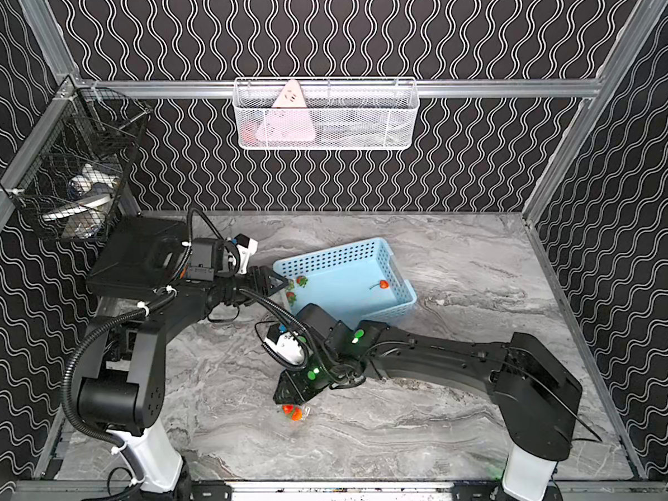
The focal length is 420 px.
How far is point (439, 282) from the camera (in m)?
1.078
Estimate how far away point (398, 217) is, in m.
1.224
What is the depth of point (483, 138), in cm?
108.1
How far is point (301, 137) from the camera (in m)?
0.904
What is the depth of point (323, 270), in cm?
107.1
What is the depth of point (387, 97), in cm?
94.5
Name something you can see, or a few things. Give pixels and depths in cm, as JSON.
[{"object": "pink triangular object", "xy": [288, 119], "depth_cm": 87.4}, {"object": "white items in corner basket", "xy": [92, 190], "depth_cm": 88.2}, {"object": "black wire corner basket", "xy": [81, 154], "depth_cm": 102.5}]
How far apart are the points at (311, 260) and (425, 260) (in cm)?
31.9
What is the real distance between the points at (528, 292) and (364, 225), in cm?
46.0
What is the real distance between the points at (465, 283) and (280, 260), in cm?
47.9
